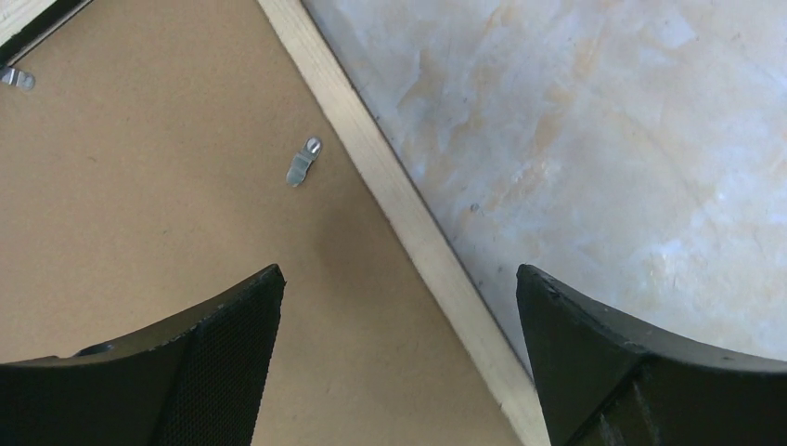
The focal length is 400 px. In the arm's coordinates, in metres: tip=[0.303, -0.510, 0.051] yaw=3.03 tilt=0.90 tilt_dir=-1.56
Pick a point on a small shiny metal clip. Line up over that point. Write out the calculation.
Small shiny metal clip: at (304, 158)
Where the gripper would land: (407, 269)
Error right in the image ~ -0.044 m
Error up in the image ~ 0.047 m
Image right, in the arm's axes = (cos(yaw), sin(yaw)) = (cos(3.03), sin(3.03)) = (-0.994, 0.111)
Image up, in the arm's axes = (-sin(yaw), cos(yaw)) = (-0.111, -0.994)
Move = error right * image right + error up * image up = -0.044 * (-0.994, 0.111) + 0.047 * (-0.111, -0.994) = (0.039, -0.052) m
Target = tip + move = (0.303, -0.510) + (0.039, -0.052) = (0.342, -0.562) m
Distance to move = sqrt(0.039**2 + (-0.052)**2) = 0.065 m
Lined up already (within 0.02 m)? 0.065 >= 0.02, so no
